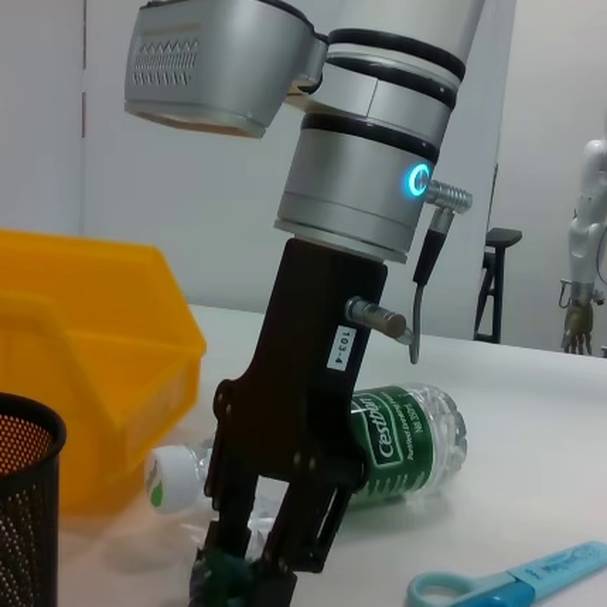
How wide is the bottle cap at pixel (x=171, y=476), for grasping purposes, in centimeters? 2.6 centimeters.
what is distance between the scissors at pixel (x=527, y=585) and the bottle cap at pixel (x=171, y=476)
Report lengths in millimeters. 167 millimeters.
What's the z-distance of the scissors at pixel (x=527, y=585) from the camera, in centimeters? 38.8 centimeters.
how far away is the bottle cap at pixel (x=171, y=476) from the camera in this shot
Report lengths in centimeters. 40.8 centimeters.
